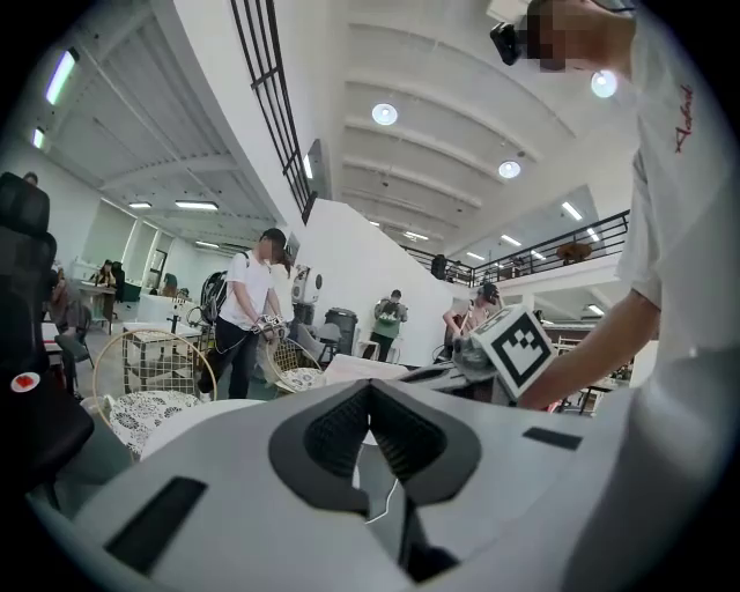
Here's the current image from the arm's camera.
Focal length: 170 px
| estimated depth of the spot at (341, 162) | 5.1 meters. |
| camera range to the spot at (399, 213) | 7.4 meters. |
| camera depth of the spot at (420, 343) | 3.9 meters. |
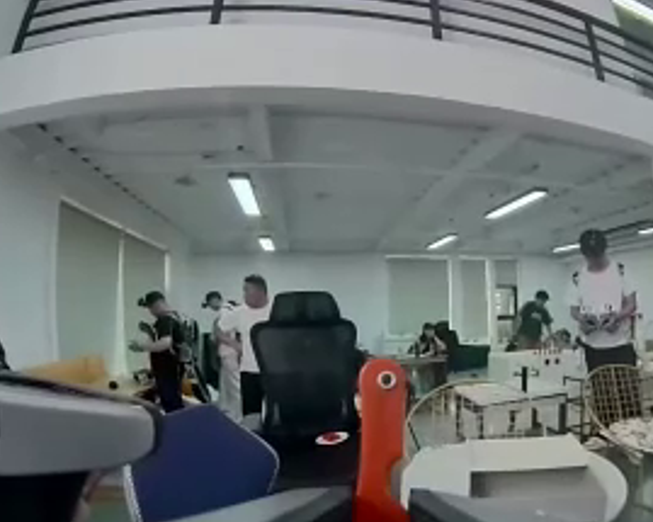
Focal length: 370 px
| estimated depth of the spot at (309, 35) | 2.1 meters. |
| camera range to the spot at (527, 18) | 2.5 meters. |
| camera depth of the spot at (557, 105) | 2.2 meters. |
